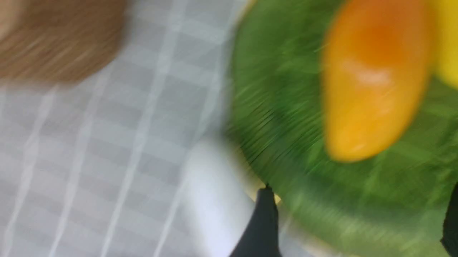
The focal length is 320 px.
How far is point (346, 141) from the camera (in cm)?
22.5
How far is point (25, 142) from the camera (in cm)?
31.6
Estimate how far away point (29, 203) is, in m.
0.323
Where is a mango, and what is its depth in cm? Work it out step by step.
Pixel: (371, 78)
Edge pixels: (323, 81), (427, 81)
Apparent size = 427 - 323 = 104 px
Actual size ~ 6.5 cm
Distance from the camera = focal length * actual size / apparent size = 320 * 6.5 / 104 = 20.0 cm
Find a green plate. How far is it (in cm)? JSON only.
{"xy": [286, 107], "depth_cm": 26.7}
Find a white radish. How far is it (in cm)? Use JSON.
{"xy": [215, 200], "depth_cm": 24.0}
